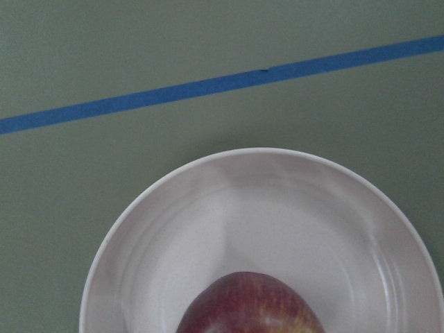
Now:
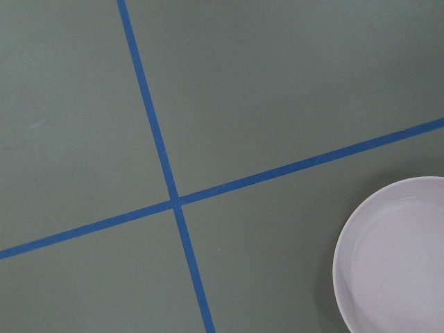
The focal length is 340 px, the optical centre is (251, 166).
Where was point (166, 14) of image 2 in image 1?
out of view
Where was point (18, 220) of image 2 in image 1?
out of view
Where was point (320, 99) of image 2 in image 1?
out of view
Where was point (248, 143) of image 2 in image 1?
out of view
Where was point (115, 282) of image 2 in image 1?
out of view
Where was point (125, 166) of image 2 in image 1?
out of view
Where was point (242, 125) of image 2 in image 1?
out of view
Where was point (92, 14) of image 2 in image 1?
out of view
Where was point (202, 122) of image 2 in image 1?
out of view
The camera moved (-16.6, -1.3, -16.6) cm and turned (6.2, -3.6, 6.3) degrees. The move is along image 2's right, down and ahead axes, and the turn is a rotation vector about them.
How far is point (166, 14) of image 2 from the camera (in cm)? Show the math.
In image 1: out of view, so can't triangulate
Depth ≈ 41.2 cm
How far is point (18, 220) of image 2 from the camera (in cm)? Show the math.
In image 1: out of view, so can't triangulate
Depth ≈ 39.2 cm
